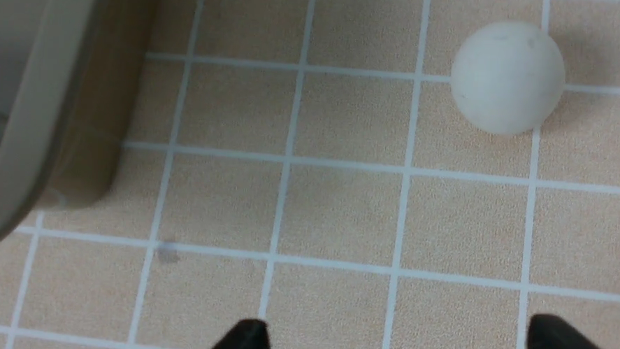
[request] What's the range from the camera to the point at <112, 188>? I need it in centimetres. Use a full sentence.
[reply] The camera is separated from the point at <112, 188> by 26.6cm.
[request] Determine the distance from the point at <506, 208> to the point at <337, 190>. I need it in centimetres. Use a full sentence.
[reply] The straight-line distance between the point at <506, 208> and the point at <337, 190> is 6.5cm.
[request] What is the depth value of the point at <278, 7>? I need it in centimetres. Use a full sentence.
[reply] The point at <278, 7> lies at roughly 27.4cm from the camera.
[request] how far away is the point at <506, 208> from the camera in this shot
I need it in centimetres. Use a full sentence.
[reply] The image puts the point at <506, 208> at a depth of 23.4cm.
